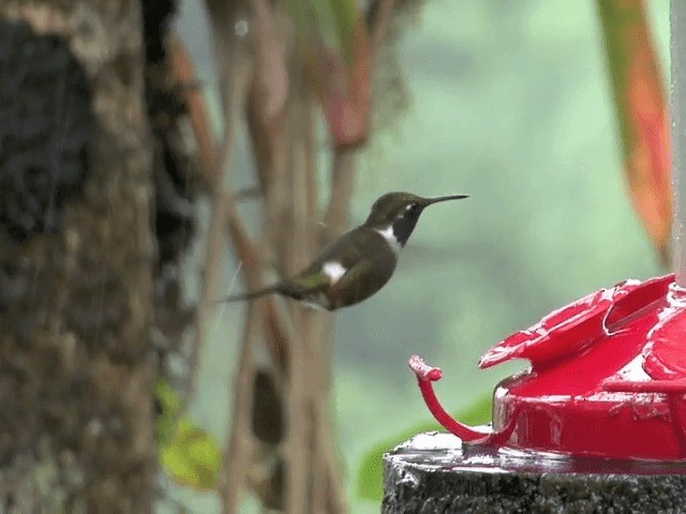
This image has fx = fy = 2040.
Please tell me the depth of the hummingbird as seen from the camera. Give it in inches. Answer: The depth is 24.1 inches.
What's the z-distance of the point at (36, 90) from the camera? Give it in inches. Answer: 28.9 inches or so.
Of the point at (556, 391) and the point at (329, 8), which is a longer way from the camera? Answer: The point at (329, 8) is farther.
